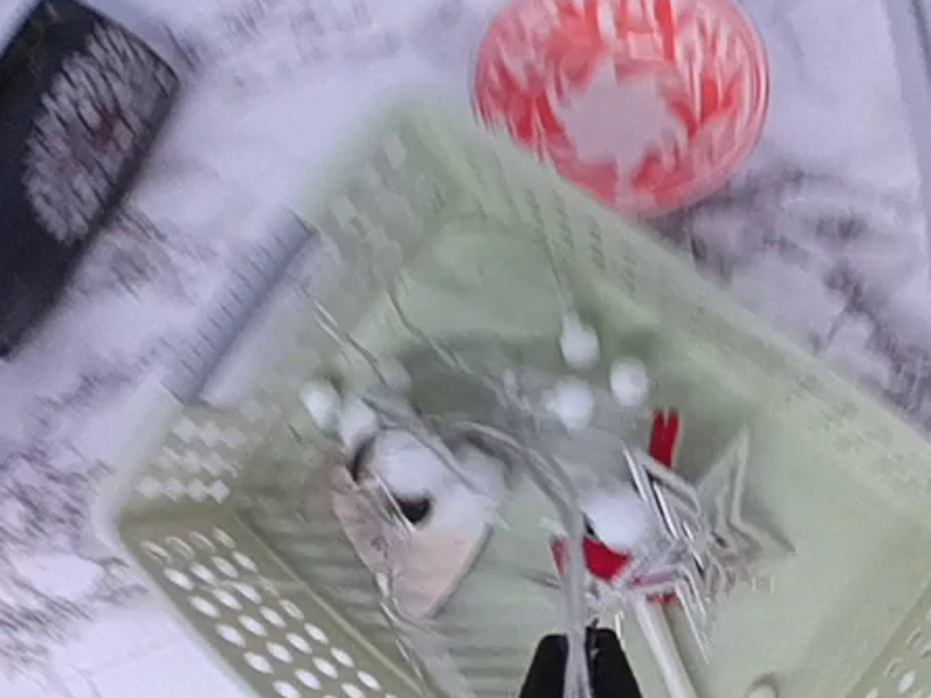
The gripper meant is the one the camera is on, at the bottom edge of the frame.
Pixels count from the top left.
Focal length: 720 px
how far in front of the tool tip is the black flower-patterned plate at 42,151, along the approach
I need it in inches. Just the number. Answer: 11.8
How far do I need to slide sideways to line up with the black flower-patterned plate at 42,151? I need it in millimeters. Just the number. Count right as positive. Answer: -324
